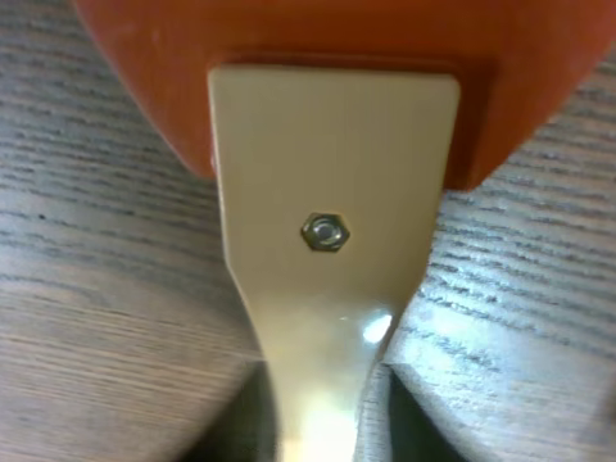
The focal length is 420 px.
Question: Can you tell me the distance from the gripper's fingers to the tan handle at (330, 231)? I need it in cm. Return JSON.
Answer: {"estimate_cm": 4.9}

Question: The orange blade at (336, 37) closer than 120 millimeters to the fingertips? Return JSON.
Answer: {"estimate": true}

